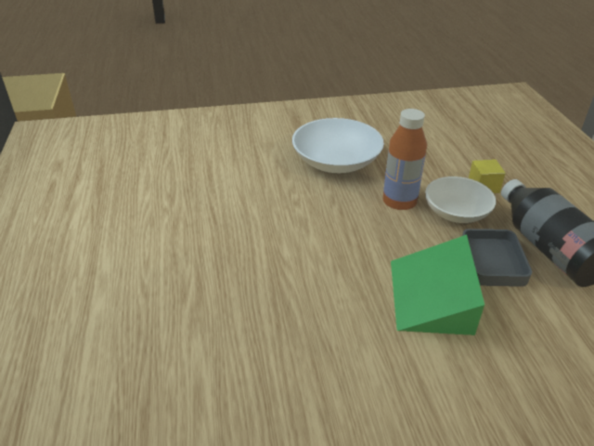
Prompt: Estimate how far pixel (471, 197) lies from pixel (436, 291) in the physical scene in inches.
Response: 8.7

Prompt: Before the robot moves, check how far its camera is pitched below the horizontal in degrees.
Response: 39

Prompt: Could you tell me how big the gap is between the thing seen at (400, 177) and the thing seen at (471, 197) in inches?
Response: 0.3

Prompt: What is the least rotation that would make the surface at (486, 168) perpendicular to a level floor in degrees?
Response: 89

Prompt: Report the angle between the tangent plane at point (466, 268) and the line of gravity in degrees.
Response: 60

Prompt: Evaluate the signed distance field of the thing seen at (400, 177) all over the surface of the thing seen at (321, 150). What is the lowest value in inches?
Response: 1.5

